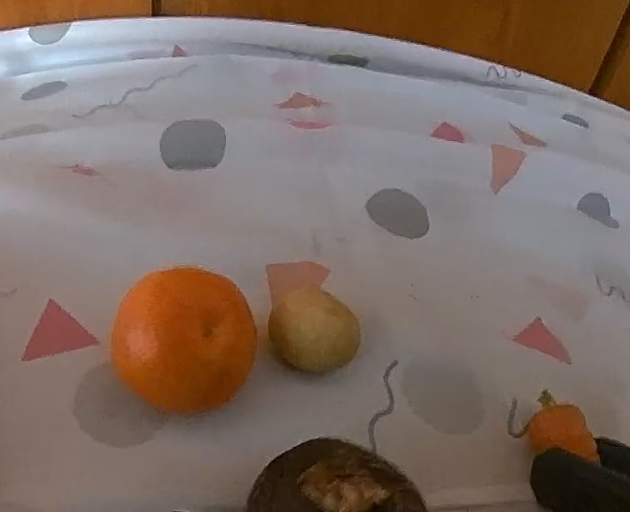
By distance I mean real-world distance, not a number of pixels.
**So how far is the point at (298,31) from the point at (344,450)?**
roughly 32.7 cm

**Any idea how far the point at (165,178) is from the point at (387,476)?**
roughly 16.0 cm

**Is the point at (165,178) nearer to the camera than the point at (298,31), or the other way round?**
the point at (165,178)

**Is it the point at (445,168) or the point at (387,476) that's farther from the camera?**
the point at (445,168)

